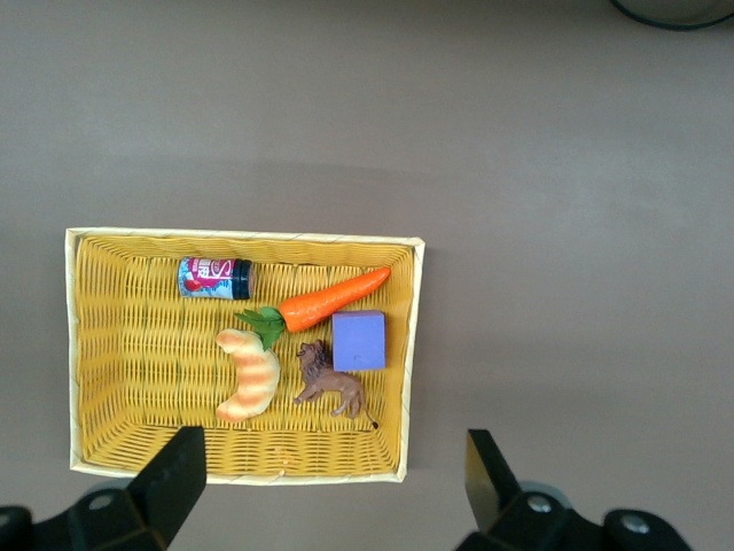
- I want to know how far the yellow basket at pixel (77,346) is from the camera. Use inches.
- I'd estimate 19.4 inches.
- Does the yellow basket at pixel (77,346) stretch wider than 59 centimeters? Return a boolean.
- false
